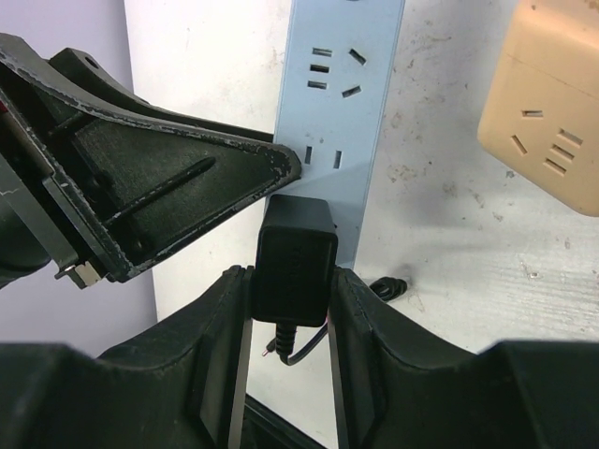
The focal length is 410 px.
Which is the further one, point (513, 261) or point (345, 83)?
point (513, 261)

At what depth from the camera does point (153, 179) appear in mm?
163

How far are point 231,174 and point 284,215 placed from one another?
0.033 m

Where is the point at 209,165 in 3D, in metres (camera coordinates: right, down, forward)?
(-0.036, -0.024, 0.164)

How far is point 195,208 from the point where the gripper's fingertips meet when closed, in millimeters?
50

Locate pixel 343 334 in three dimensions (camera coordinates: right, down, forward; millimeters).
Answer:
(12, 31, 113)

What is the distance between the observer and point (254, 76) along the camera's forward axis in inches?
14.04

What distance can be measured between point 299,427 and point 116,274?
0.278m

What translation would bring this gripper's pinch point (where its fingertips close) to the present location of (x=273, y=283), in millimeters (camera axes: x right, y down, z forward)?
(-5, 3, -8)

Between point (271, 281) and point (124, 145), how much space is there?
81 mm

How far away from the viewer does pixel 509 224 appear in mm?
203

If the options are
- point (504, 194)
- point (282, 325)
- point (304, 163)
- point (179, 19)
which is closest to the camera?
point (282, 325)

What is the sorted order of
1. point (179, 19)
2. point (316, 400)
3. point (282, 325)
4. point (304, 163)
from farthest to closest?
point (179, 19)
point (316, 400)
point (304, 163)
point (282, 325)

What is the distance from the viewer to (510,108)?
0.138 m

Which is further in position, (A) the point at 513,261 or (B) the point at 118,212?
(A) the point at 513,261

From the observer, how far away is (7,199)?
151mm

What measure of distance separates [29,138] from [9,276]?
73mm

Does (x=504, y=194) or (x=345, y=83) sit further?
(x=504, y=194)

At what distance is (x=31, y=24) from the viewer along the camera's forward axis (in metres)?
0.532

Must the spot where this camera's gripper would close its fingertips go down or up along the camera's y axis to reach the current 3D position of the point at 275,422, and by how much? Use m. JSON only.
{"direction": "down", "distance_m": 0.175}

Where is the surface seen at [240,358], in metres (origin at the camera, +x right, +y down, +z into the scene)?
(-0.018, 0.042, 0.126)

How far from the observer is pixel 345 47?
0.162 meters

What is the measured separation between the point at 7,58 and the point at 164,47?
397 millimetres

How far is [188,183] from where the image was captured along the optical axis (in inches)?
6.52

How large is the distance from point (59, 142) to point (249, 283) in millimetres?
90

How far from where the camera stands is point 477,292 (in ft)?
0.724

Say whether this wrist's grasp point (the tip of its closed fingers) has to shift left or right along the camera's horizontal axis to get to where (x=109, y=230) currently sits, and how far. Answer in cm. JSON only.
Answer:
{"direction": "left", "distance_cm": 7.0}
